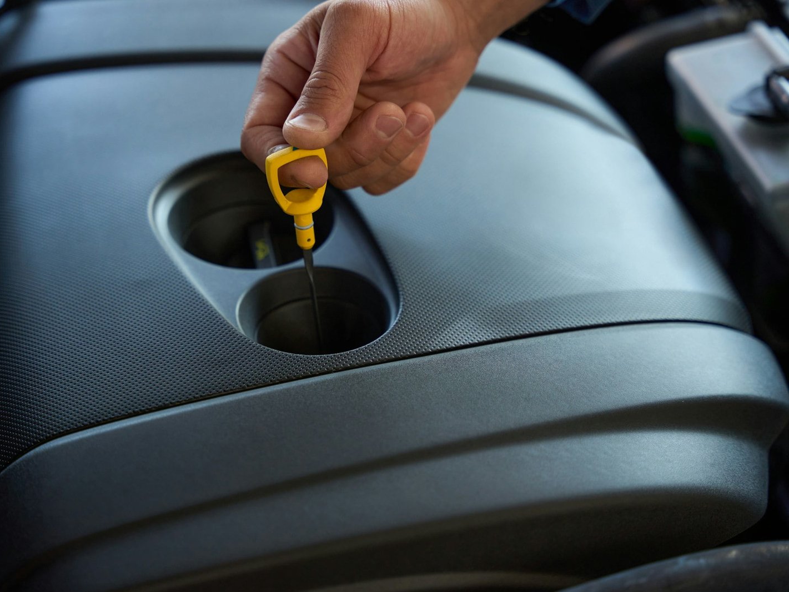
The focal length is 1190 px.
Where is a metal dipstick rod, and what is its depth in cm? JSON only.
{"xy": [300, 214], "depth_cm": 55.0}
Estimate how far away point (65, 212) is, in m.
0.61
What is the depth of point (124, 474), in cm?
50.6
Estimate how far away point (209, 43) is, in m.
0.72
